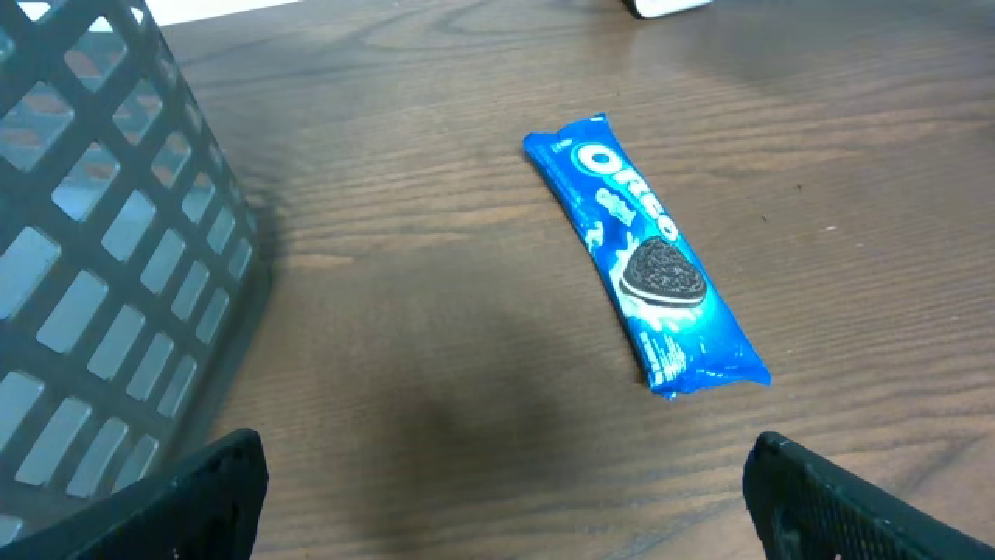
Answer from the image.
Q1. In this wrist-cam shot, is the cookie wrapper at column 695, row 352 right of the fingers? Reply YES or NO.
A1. YES

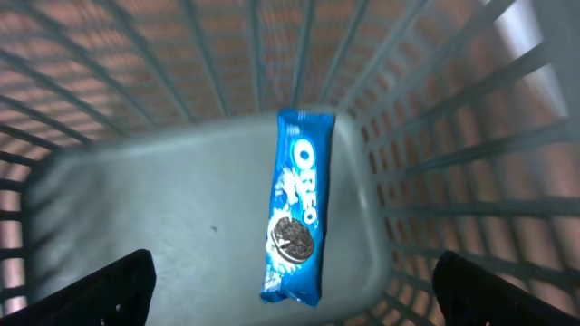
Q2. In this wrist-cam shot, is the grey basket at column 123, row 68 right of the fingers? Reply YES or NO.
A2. NO

